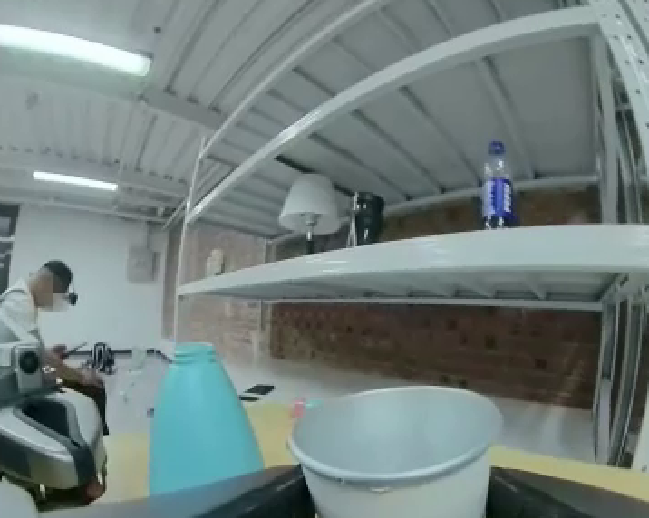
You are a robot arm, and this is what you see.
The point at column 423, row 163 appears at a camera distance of ninety-two centimetres.
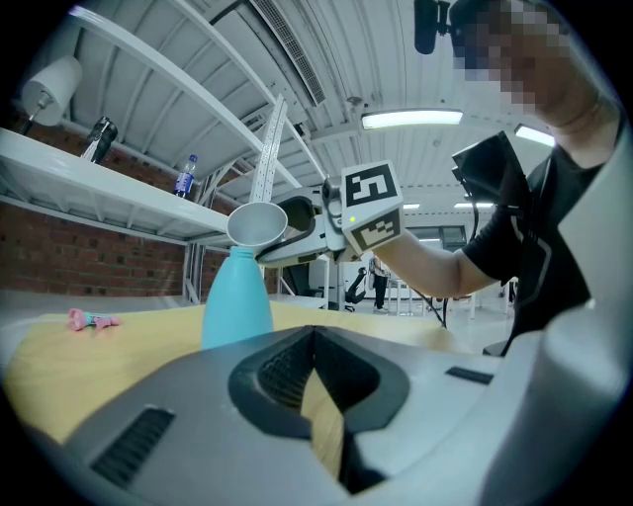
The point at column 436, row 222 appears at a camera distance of four hundred forty-four centimetres.
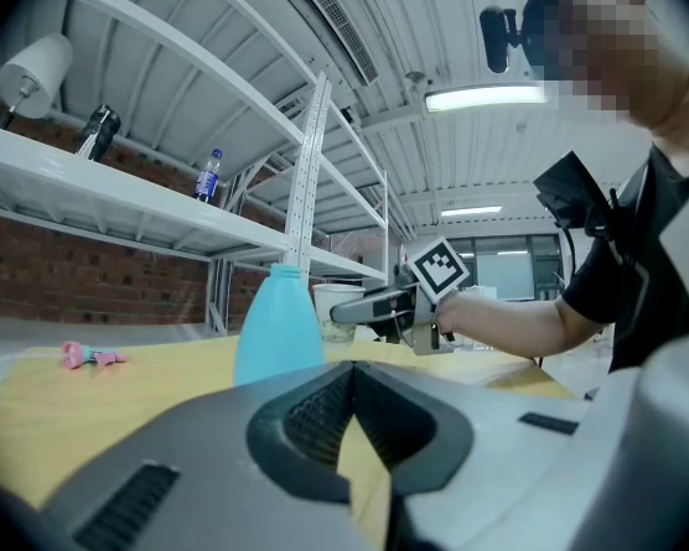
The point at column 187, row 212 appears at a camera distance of thirty-one centimetres.
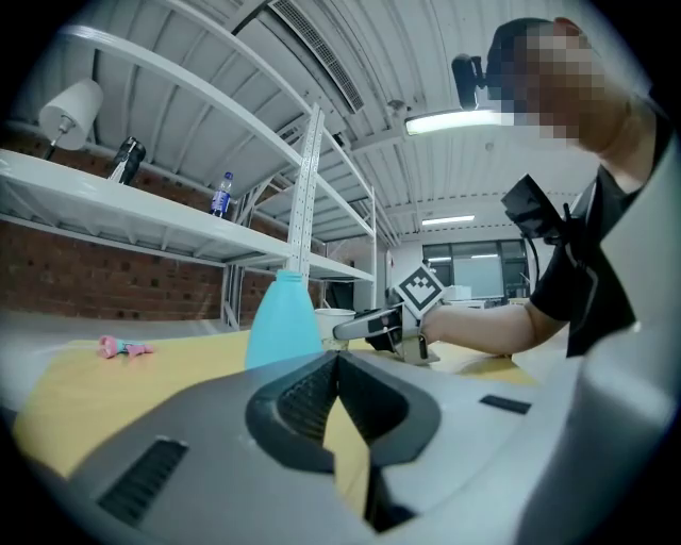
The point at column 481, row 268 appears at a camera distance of four hundred six centimetres.
